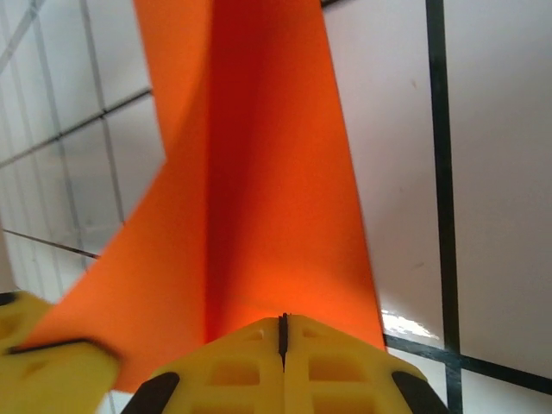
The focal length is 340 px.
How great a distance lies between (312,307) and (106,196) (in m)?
0.178

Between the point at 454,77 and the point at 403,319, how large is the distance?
2.58 inches

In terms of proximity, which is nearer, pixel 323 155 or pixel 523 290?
pixel 523 290

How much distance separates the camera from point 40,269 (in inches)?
17.00

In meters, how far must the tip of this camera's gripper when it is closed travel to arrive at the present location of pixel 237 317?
0.061

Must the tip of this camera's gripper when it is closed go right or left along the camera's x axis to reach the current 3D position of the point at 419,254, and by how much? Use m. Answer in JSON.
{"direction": "right", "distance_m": 0.037}

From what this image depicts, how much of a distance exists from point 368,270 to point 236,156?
66 mm

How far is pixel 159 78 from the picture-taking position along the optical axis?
16.2 centimetres

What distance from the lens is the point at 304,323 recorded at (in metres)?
0.084

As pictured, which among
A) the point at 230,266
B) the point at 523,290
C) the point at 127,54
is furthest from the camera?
the point at 127,54

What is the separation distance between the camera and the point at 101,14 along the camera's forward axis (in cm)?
19.2

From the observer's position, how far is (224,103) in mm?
132

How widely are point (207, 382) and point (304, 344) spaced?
2.2cm

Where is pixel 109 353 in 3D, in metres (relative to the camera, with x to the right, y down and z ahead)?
(-0.051, 0.044, 0.103)

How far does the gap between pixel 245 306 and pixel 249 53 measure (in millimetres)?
100

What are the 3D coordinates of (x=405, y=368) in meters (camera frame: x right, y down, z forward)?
(0.024, 0.030, 0.064)

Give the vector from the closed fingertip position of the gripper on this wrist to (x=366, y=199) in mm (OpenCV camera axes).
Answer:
(24, -38, 6)

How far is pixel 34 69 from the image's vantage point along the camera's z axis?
29.8cm

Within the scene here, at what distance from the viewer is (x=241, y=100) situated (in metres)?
0.126

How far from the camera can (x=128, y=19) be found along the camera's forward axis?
17.3 centimetres

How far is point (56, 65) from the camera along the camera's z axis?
25.7 cm

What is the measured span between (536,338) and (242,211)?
0.098 meters

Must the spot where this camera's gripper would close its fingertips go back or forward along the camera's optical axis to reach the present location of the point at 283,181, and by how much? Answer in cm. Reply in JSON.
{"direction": "forward", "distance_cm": 2.6}

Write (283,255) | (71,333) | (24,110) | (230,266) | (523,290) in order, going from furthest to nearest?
(24,110) → (230,266) → (283,255) → (71,333) → (523,290)

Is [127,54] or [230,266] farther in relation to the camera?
[127,54]

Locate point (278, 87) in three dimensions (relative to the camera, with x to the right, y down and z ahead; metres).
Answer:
(0.001, -0.041, 0.113)
